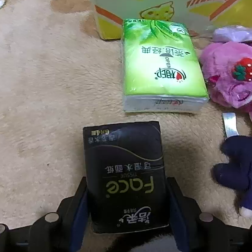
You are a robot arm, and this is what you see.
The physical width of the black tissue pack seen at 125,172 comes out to 4 centimetres.
